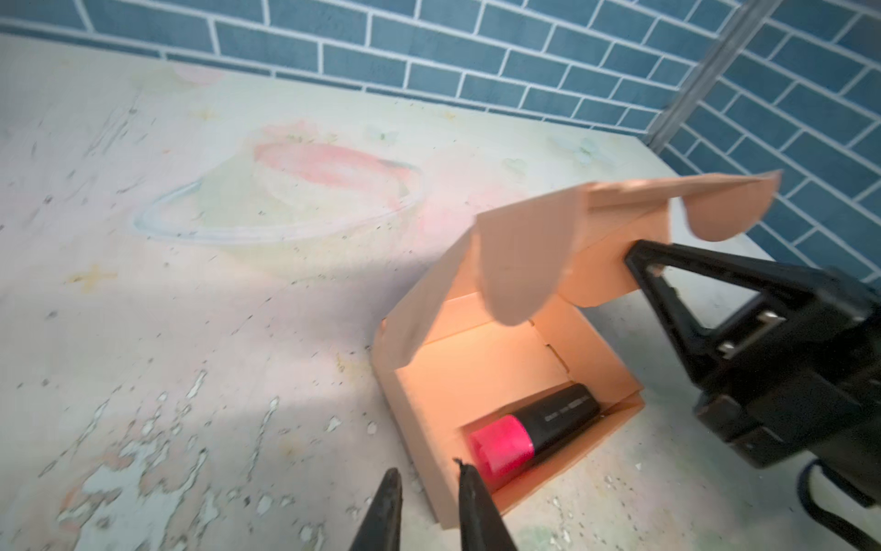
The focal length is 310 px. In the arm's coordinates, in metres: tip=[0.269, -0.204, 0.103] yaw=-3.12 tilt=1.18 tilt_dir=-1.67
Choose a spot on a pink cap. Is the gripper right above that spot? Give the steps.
Pink cap: at (504, 444)
Going straight down, the gripper lands at: (380, 514)
Error right in the picture ≈ 0.067 m
Error up in the picture ≈ 0.032 m
Picture right, in the arm's axes = (cos(yaw), sin(yaw)) = (cos(-3.12), sin(-3.12)) = (-1.000, -0.022)
Picture up, in the arm's axes = (-sin(yaw), cos(yaw)) = (0.022, -1.000)
Move = error right × picture right + error up × picture up = 0.067 × (-1.000, -0.022) + 0.032 × (0.022, -1.000) = (-0.066, -0.033) m
Goal = tip + move = (0.269, -0.204) + (-0.066, -0.033) = (0.203, -0.237) m
Length of the move = √((-0.066)² + (-0.033)²) = 0.074 m
Lined up (within 0.02 m)? 0.074 ≥ 0.02, so no
